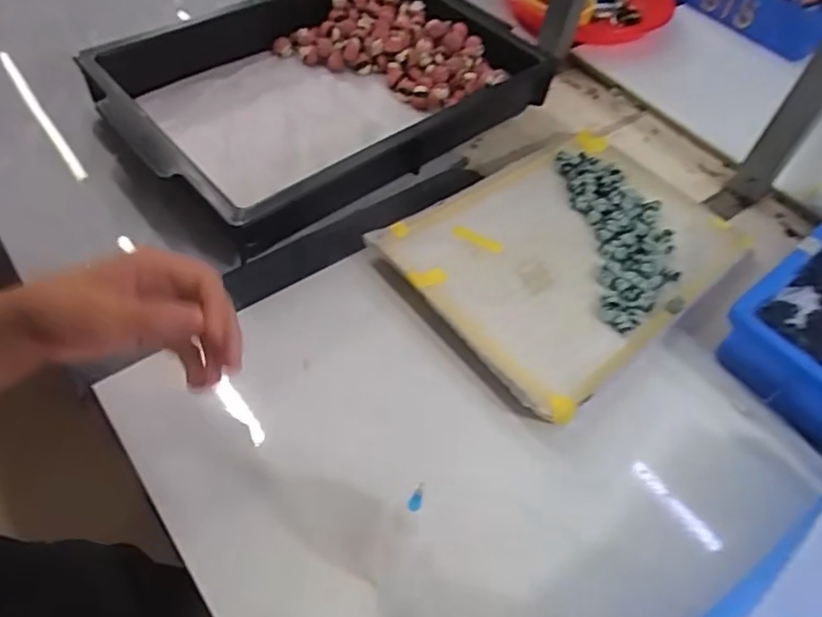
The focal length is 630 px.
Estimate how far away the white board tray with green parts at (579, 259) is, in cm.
54.9
